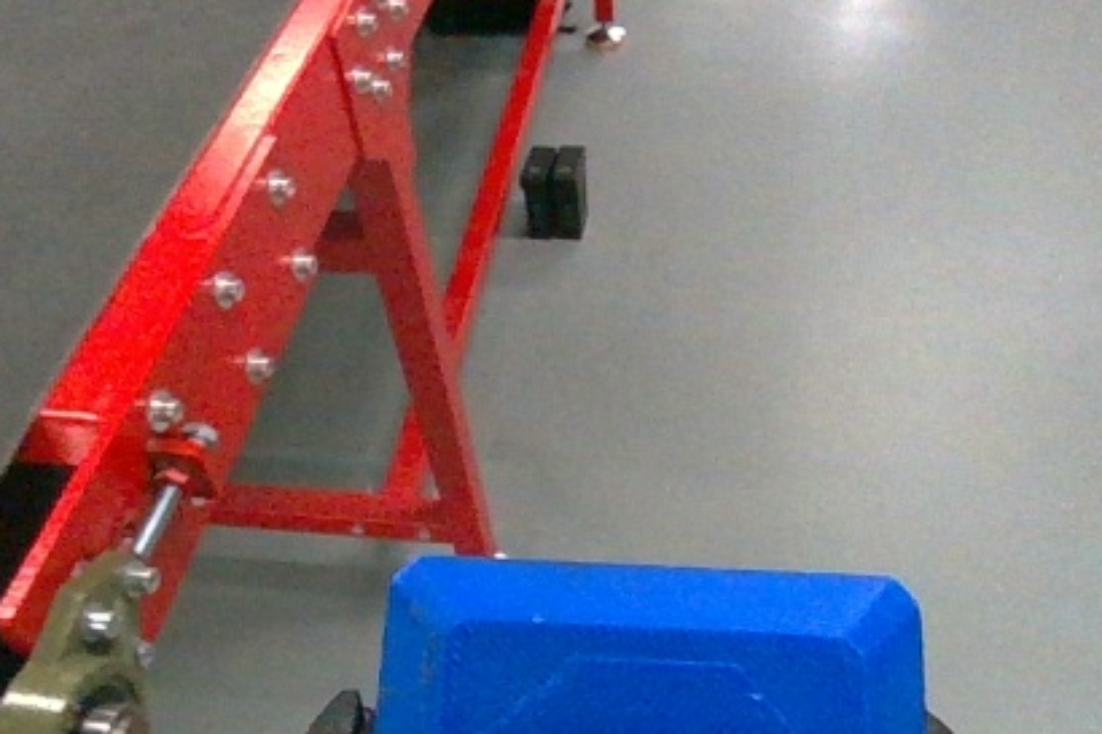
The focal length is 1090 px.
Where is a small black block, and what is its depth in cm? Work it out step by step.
Position in the image: (563, 192)
Edge pixels: (553, 146), (553, 237)
Apparent span = 237 - 146 = 91 px
Physical span ~ 15.1 cm
Depth = focal length * physical span / apparent span = 1090 * 15.1 / 91 = 180.9 cm
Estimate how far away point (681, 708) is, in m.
0.08
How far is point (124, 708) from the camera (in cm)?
41.6
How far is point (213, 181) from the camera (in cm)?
58.1
